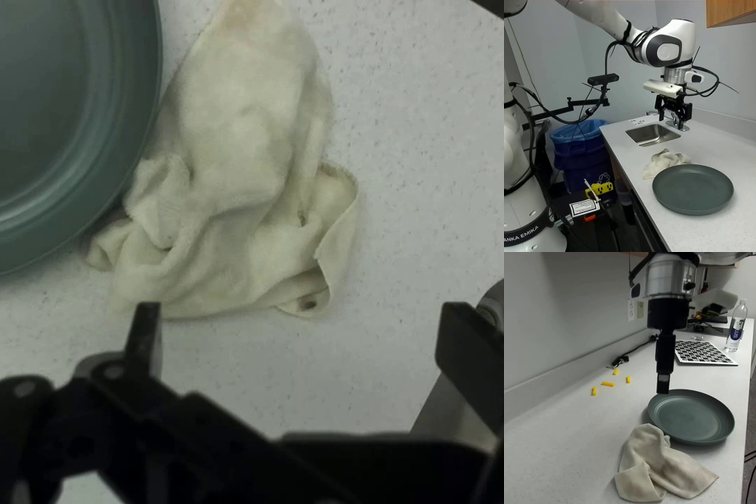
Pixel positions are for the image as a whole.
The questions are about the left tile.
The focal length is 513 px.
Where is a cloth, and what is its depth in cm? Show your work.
Location: (238, 189)
Edges: (188, 318), (318, 57)
Apparent size = √((318 - 188)² + (318 - 57)²) = 292 px
True size ≈ 18.5 cm
Depth = focal length × true size / apparent size = 513 × 18.5 / 292 = 32.5 cm
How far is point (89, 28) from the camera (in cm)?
29.2
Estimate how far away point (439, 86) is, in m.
0.359
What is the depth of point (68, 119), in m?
0.302
